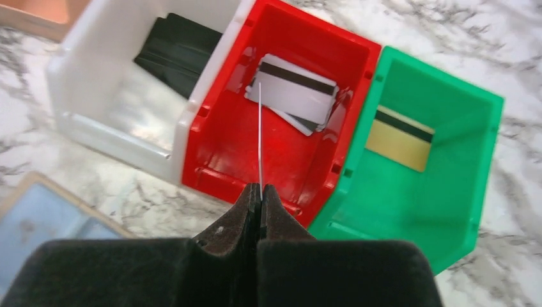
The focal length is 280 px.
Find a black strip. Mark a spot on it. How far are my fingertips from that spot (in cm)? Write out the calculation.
Where the fingertips would meet: pixel (262, 190), depth ≈ 14.9 cm
Black strip: pixel (268, 68), depth ≈ 30.0 cm
Ahead = object depth - fingertip depth = 30.0 - 14.9 = 15.1 cm
Right of the fingertips ≈ 0.0 cm
Down from the fingertips ≈ -11.2 cm
Total distance = sqrt(ahead^2 + right^2 + down^2) = sqrt(15.1^2 + 0.0^2 + (-11.2)^2) = 18.8 cm
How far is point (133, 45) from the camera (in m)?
0.290
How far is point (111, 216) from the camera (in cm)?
26.5
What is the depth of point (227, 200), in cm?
25.2
